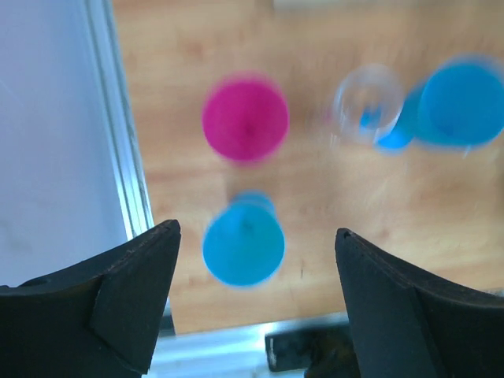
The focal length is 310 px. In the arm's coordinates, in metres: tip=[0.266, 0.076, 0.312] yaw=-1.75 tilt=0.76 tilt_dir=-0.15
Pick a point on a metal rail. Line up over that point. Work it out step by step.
Metal rail: at (126, 150)
Spot straight below the gripper: (264, 181)
Error right in the image ≈ -0.213 m
Error up in the image ≈ 0.043 m
Image right, in the arm's axes = (cos(yaw), sin(yaw)) = (cos(-1.75), sin(-1.75)) = (-0.178, -0.984)
Image up, in the arm's axes = (-sin(yaw), cos(yaw)) = (0.984, -0.178)
Move = error right * image right + error up * image up = -0.213 * (-0.178, -0.984) + 0.043 * (0.984, -0.178) = (0.080, 0.202) m
New position = tip + move = (0.266, 0.076) + (0.080, 0.202) = (0.346, 0.278) m
Length of the move = sqrt(0.080^2 + 0.202^2) = 0.217 m
Lined up before moving (within 0.02 m)? 0.217 >= 0.02, so no
